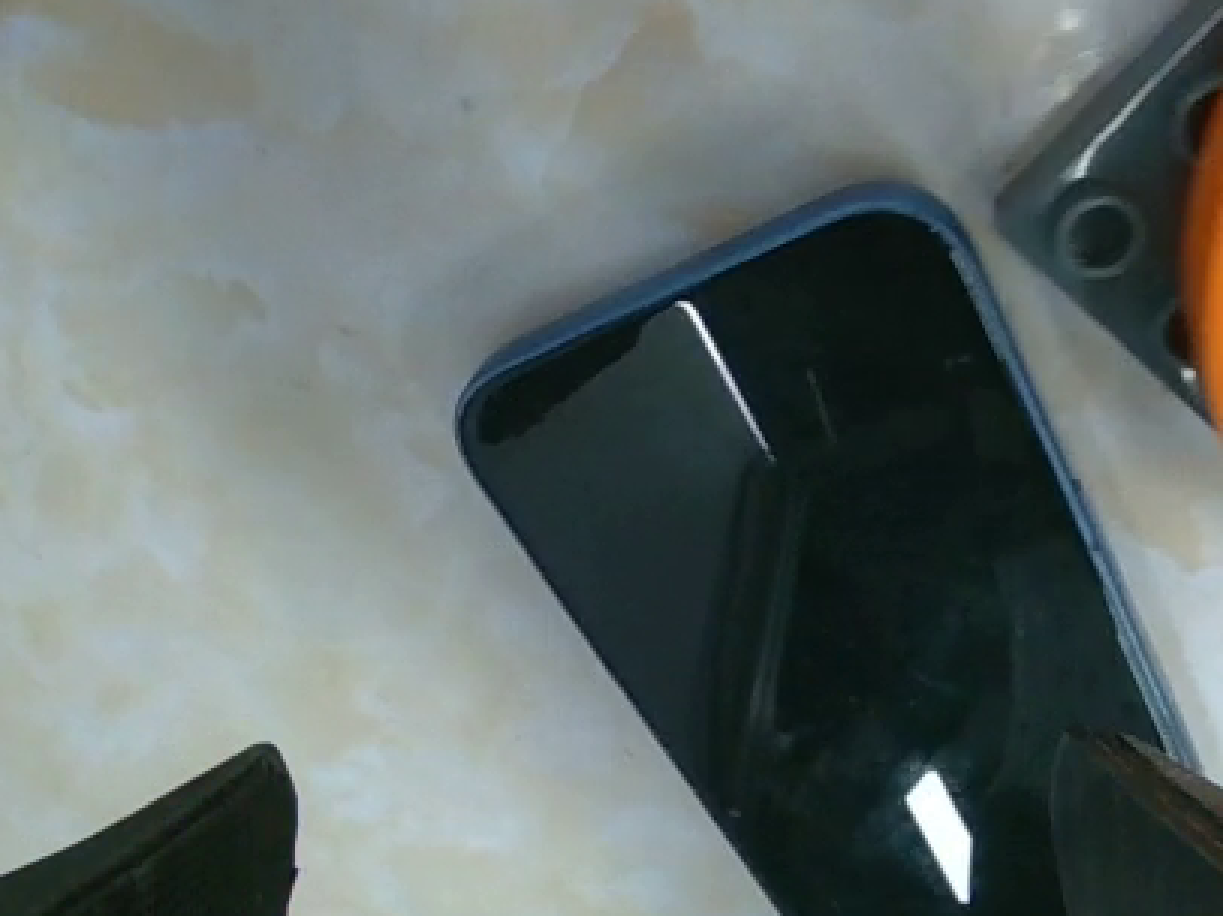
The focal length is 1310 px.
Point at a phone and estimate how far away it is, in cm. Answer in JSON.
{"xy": [760, 450], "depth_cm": 16.8}
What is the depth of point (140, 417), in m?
0.19
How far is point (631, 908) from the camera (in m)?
0.23
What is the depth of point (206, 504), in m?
0.20
